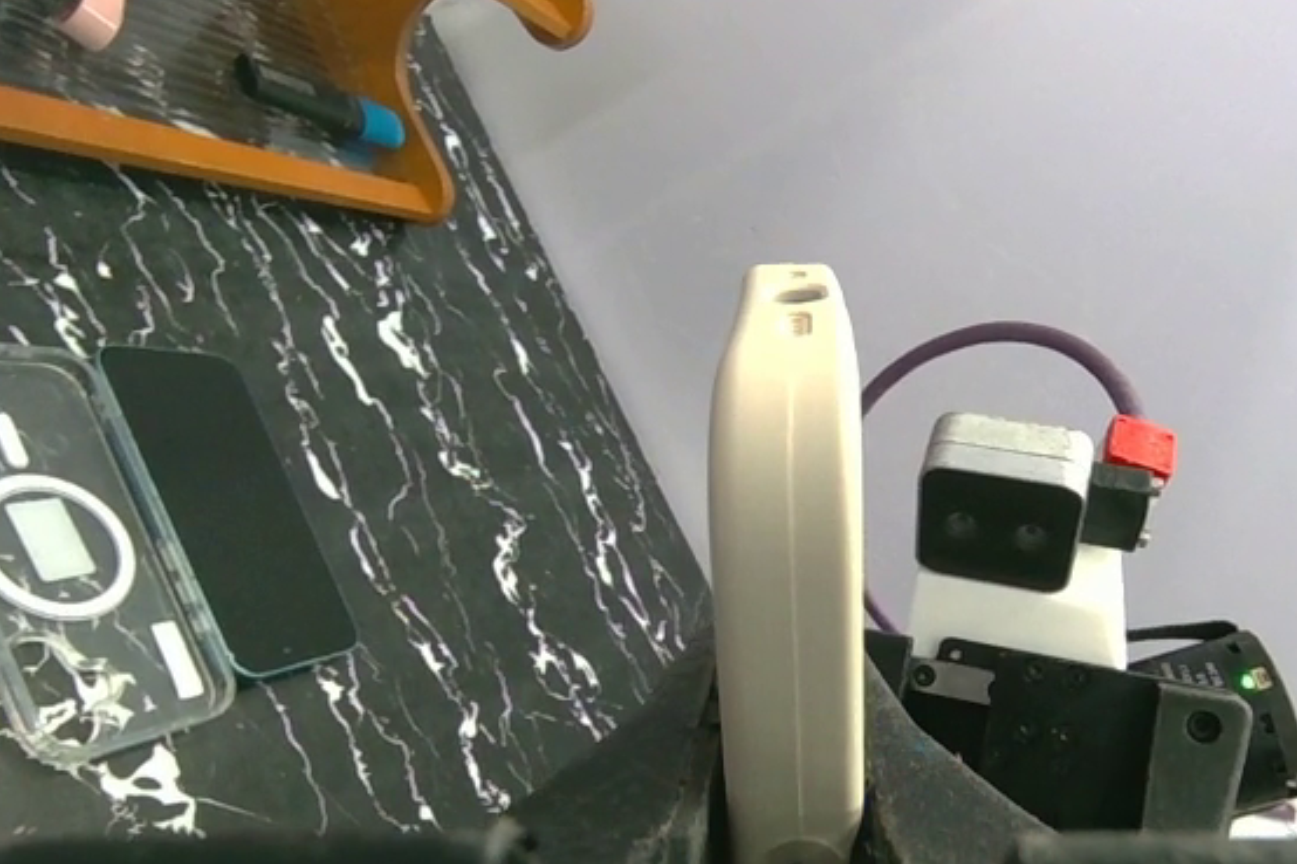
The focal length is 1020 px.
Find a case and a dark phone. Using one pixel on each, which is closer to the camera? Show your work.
Case: pixel (76, 602), depth ≈ 34.8 cm
Dark phone: pixel (179, 392), depth ≈ 42.0 cm
Depths: 34.8 < 42.0
Answer: case
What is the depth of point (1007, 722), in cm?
25.7
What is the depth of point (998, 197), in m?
0.738
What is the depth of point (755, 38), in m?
0.768
